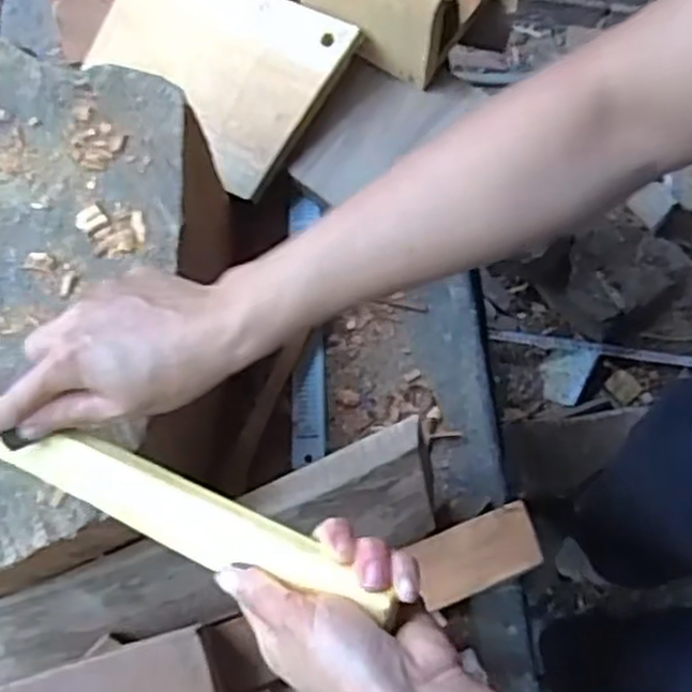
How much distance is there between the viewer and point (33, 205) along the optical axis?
565 mm

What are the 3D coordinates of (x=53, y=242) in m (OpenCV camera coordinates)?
(-0.201, -0.071, 0.553)

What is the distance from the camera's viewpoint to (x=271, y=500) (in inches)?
23.49

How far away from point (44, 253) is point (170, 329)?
0.189 m

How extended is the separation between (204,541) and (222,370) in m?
0.091

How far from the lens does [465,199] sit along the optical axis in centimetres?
36.3

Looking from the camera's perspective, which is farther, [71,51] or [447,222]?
[71,51]

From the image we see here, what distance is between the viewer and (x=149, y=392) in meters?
0.417

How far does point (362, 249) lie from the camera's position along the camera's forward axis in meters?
0.381

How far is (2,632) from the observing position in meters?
0.592

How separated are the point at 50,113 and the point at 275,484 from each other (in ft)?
1.040

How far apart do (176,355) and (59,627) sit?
302mm

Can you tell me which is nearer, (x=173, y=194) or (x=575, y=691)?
(x=173, y=194)

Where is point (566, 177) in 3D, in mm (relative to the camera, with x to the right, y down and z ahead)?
(96, -74, 350)

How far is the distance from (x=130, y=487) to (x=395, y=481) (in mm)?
222

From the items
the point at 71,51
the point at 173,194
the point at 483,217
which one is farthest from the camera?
the point at 71,51

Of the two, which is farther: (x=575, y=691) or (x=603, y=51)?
(x=575, y=691)

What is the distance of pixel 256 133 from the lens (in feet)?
2.415

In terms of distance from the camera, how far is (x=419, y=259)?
14.90 inches

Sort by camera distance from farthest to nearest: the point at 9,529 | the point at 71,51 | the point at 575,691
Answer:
the point at 575,691 > the point at 71,51 > the point at 9,529

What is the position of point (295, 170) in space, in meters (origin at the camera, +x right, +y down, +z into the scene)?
(-0.047, -0.162, 0.744)

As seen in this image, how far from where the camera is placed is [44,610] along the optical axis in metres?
0.588

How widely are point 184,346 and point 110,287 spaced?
6.5 centimetres
